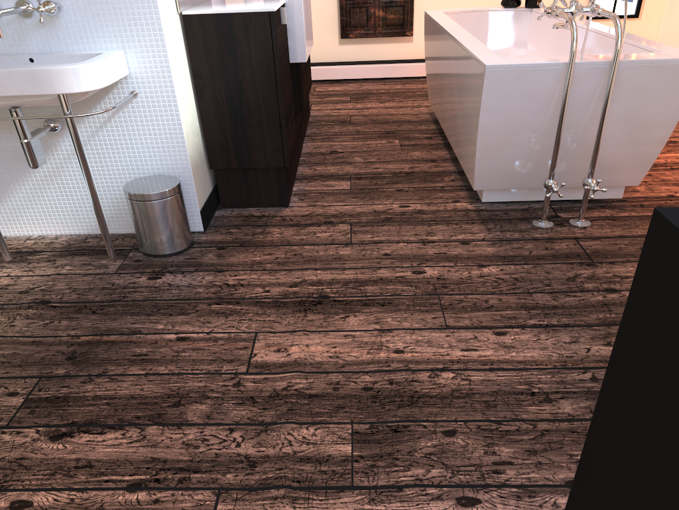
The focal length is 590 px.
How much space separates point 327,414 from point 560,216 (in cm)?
156

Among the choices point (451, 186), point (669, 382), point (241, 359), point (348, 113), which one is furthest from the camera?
point (348, 113)

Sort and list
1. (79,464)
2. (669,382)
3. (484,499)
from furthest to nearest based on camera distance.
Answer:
(79,464), (484,499), (669,382)

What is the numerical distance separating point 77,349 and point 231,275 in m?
0.61

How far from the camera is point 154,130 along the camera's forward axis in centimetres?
233

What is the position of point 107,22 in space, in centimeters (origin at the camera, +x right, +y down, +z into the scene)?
(-84, -92, 212)

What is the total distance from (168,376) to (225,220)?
1.11m

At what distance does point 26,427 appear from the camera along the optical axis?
1547mm

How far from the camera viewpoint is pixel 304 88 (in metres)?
3.56

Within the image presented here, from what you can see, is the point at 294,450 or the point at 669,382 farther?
the point at 294,450

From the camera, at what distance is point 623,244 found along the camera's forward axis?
2.32 m

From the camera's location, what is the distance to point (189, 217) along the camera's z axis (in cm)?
254

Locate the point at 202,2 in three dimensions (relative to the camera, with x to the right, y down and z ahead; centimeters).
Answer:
(-62, -125, 266)

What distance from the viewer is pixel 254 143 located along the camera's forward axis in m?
2.60

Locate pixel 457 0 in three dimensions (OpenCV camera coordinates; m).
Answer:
(1.04, -2.45, 5.20)

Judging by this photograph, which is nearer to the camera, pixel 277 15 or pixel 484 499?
pixel 484 499

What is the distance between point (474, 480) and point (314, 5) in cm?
488

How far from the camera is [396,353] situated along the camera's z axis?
1.76 meters

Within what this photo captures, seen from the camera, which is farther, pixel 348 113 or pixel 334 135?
pixel 348 113

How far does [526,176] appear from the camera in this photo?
256cm

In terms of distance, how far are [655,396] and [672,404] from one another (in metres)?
0.04

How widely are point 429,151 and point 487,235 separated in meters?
1.17

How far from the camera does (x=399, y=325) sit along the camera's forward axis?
1.89 metres
